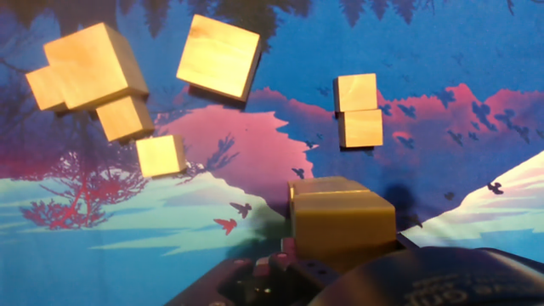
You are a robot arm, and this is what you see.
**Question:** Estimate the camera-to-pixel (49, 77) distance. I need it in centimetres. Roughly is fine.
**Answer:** Roughly 30 centimeters from the viewpoint.

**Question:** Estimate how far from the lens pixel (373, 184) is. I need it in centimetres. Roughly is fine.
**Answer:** I'd say 34 centimeters.

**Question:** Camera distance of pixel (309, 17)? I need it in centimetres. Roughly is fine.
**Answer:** Somewhere near 33 centimeters.

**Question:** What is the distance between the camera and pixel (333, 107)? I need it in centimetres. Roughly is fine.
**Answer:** The camera is 34 centimeters from pixel (333, 107).

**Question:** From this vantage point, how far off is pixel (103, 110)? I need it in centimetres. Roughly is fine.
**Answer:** The camera is 30 centimeters from pixel (103, 110).

